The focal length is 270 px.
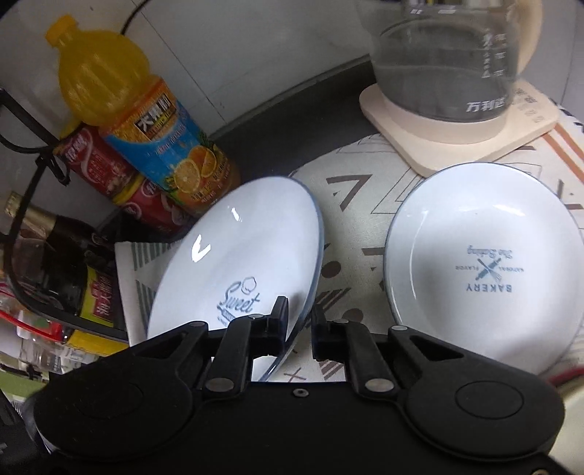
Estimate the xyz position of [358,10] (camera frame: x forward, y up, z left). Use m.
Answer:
(0.159, 0.189, -0.048)

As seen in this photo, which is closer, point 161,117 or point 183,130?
point 161,117

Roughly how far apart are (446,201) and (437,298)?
76 mm

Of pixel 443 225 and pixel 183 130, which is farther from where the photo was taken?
pixel 183 130

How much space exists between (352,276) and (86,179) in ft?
0.95

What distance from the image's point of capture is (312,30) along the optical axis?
24.3cm

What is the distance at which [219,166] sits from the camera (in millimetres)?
271

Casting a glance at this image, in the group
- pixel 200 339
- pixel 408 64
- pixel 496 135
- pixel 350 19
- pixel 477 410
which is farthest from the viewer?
pixel 350 19

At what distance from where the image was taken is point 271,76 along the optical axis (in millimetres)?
279

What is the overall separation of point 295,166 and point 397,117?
0.389 ft

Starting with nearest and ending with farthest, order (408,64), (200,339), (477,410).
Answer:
(477,410)
(200,339)
(408,64)

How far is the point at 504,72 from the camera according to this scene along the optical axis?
129 millimetres

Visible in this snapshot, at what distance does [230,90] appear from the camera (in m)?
0.28

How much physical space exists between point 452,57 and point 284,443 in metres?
0.22

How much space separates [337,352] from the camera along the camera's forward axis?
94 millimetres

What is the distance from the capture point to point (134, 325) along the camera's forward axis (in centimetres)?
22.3

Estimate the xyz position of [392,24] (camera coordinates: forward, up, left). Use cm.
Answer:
(14.0, 15.5, -6.6)

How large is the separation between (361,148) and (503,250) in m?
0.17

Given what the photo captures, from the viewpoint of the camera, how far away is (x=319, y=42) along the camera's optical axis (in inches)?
10.14

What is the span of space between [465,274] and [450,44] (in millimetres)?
169

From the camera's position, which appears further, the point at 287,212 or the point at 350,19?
the point at 350,19

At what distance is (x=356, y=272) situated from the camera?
21.6 centimetres

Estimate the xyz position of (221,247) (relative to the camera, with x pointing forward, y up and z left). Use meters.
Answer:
(0.223, -0.005, 0.066)
